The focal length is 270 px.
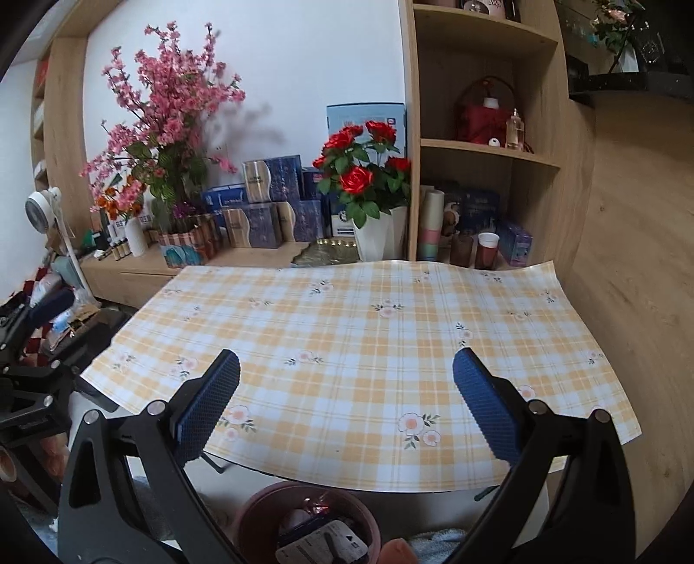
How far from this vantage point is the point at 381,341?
0.500 metres

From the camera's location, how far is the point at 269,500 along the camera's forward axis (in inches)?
14.46

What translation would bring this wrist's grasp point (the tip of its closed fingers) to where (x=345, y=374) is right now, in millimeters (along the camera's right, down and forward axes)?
(-4, 127, 305)

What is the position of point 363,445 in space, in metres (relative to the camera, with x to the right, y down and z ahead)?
(0.023, 0.233, 0.319)

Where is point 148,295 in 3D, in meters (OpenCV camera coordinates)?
(-0.925, 0.082, 0.992)

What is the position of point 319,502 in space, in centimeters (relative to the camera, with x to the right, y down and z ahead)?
(-6.1, 49.6, 43.4)

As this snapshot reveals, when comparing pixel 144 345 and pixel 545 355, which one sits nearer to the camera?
pixel 545 355

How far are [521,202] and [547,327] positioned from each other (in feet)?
1.649

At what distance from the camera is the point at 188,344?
19.54 inches

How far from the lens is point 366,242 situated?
29.73 inches

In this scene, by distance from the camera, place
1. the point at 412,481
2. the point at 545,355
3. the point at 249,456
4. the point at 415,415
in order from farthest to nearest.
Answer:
the point at 545,355, the point at 415,415, the point at 249,456, the point at 412,481

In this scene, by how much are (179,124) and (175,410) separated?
40.84 inches

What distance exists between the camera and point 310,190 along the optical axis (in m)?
0.932

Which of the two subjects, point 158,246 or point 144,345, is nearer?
point 144,345

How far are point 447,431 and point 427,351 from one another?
16.9cm

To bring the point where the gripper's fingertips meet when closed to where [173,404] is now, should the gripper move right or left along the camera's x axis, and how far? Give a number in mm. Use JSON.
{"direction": "left", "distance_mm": 58}

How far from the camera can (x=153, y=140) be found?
0.769 m

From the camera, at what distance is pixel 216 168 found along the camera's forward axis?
105.1cm

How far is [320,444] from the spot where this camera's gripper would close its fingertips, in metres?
0.279

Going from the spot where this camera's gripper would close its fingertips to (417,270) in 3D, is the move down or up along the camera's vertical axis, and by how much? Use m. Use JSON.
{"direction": "up", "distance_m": 0.059}

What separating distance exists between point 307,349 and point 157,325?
41.2cm

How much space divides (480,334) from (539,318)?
184mm

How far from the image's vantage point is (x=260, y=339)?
0.513 metres

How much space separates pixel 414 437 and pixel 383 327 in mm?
247

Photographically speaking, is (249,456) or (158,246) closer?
(249,456)

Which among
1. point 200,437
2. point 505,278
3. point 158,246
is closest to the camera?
point 200,437

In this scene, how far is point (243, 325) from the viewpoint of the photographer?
0.552 meters
